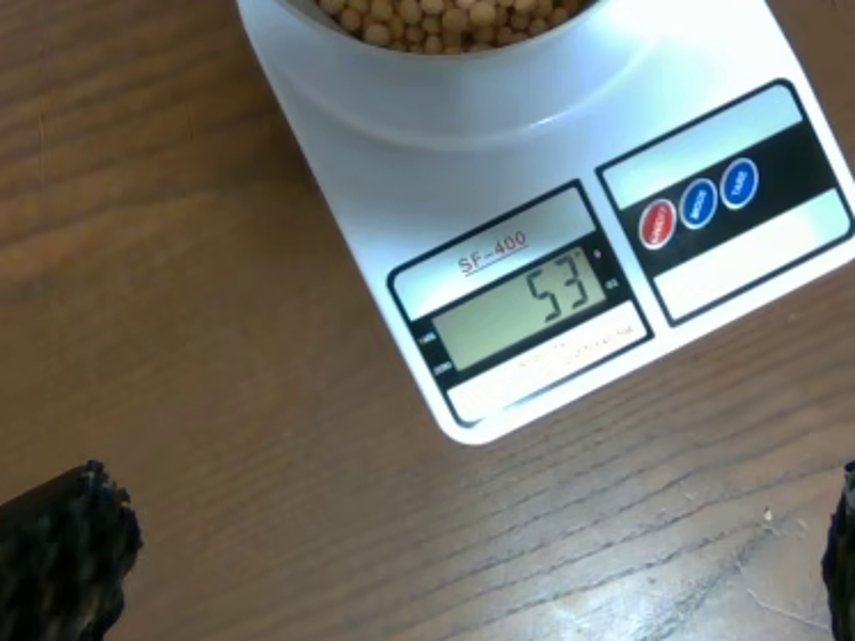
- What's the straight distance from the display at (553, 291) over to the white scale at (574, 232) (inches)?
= 0.8
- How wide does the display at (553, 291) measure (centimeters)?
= 1.8
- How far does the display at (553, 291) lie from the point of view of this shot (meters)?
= 0.232
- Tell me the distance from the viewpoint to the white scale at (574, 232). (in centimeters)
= 23.2
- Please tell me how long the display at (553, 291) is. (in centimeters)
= 5.1
